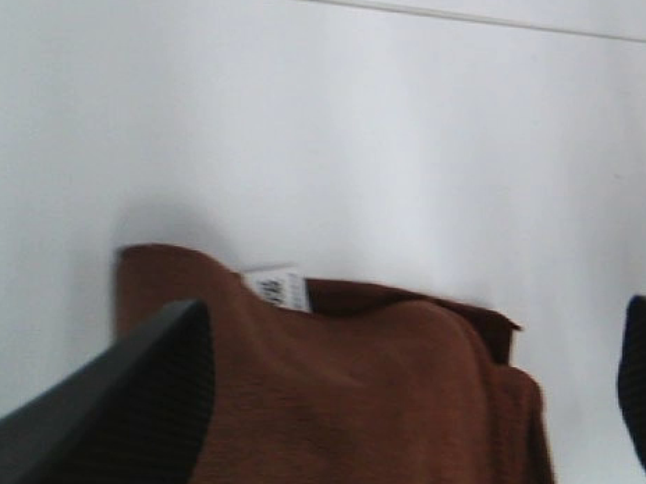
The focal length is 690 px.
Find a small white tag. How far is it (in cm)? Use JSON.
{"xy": [277, 288], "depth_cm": 26.8}
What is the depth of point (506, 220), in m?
0.338
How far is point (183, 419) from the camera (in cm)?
10.5
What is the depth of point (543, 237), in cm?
34.8
